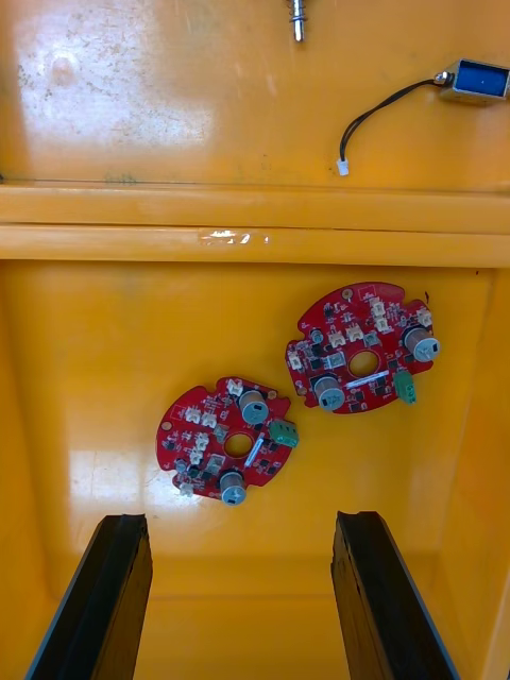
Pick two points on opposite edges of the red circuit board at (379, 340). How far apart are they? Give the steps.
Real span ≈ 8.8 cm
Endpoints: (290, 370), (430, 324)
Apparent span = sqrt((430 - 290)^2 + (370 - 324)^2) = 147 px
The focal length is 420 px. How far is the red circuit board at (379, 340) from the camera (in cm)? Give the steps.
Depth = focal length * real span / apparent span = 420 * 8.8 / 147 = 25.1 cm
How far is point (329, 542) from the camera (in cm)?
31.2
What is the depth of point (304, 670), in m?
0.277
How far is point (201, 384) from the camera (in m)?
0.271
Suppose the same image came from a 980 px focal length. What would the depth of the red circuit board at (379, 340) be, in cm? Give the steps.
Depth = focal length * real span / apparent span = 980 * 8.8 / 147 = 58.7 cm
